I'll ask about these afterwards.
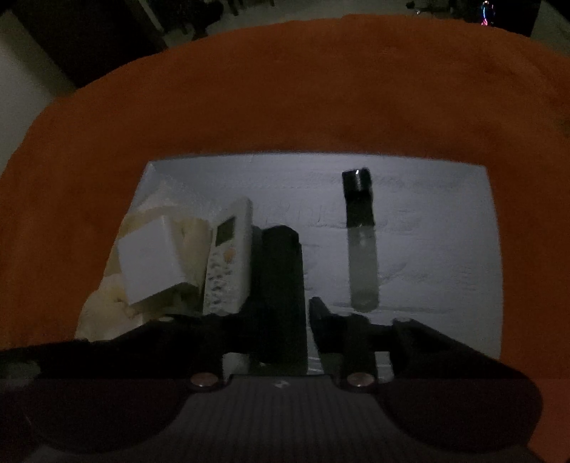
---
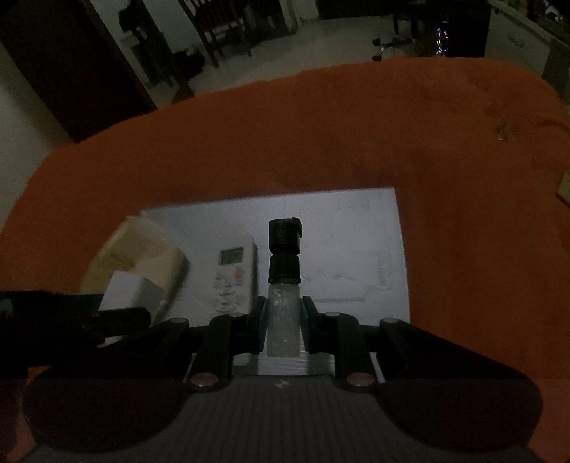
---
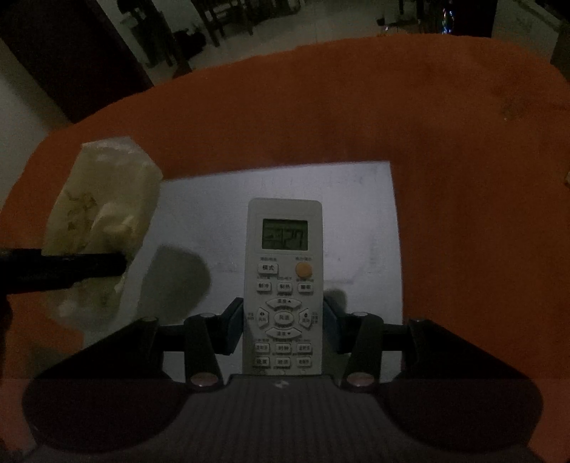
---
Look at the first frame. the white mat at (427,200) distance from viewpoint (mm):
189
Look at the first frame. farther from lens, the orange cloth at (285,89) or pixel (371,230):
orange cloth at (285,89)
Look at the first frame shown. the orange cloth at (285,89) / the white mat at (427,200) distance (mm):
205
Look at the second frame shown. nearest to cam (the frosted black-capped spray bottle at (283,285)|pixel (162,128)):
frosted black-capped spray bottle at (283,285)
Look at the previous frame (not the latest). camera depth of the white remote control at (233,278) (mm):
262
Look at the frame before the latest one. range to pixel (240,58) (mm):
2082
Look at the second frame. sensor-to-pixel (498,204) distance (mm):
244
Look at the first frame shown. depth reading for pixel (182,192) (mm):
247
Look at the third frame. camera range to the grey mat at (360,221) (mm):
260
